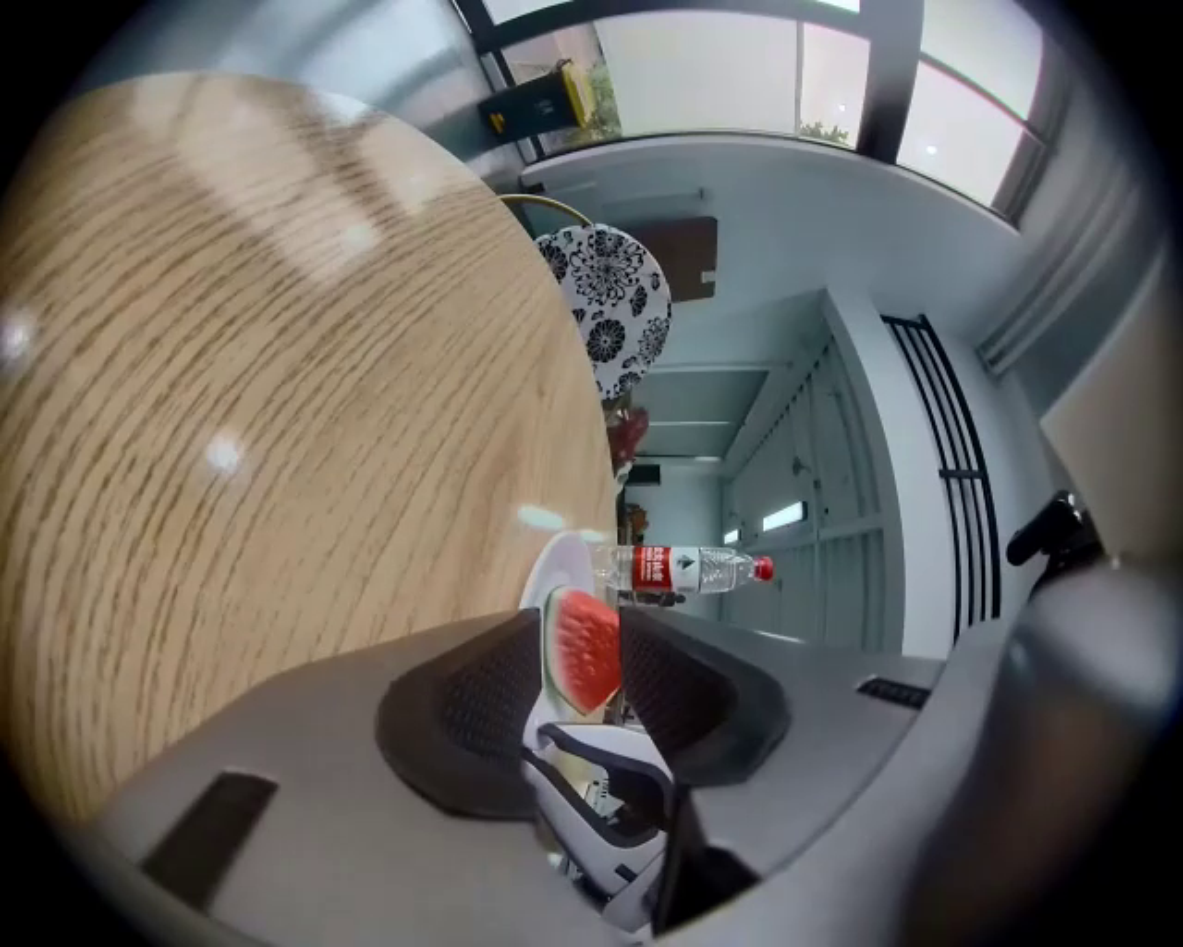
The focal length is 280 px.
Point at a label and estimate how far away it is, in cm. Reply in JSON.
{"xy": [658, 566], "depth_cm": 33.3}
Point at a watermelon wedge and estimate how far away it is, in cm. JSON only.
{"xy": [581, 629], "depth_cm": 15.5}
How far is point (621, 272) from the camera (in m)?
0.497
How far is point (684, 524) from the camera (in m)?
4.198
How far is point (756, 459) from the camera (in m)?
3.928
